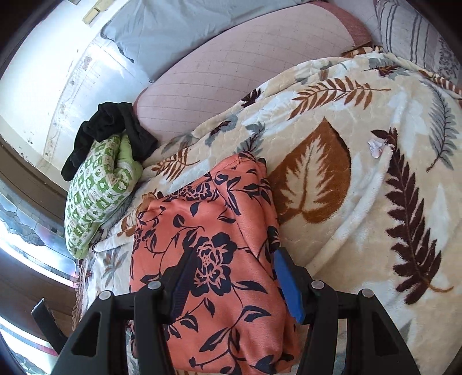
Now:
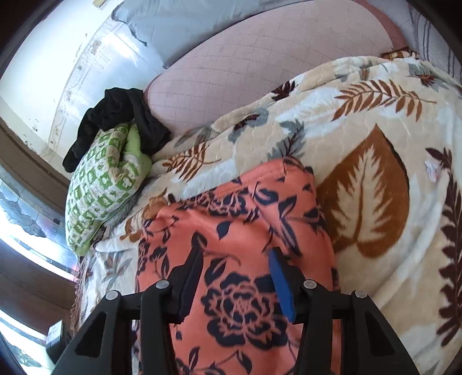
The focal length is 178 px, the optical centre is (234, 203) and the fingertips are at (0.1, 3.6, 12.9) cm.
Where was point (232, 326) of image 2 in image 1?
[202, 278]
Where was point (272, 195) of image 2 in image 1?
[224, 177]
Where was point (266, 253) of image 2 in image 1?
[220, 219]
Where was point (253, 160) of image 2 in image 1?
[223, 158]
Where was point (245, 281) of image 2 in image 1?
[206, 241]
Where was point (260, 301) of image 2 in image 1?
[214, 254]
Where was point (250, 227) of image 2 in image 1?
[212, 204]
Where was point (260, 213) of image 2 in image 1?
[218, 192]
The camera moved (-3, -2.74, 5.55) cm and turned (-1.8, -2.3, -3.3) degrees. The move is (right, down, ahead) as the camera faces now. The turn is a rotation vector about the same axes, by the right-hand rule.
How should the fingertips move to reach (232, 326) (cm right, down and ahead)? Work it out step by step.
Match in image 1: (202, 278)
Lens distortion: too large to triangulate
Estimated depth ≈ 11.4 cm
Right of the camera ≈ -0.1 cm
Down from the camera ≈ 9.5 cm
Offset = (right, down, depth) − fingertips = (-0.1, 9.5, 11.4) − (0.1, 3.6, 12.9) = (-0.2, 5.9, -1.5) cm
If I closed now, would that point be between the fingertips? no
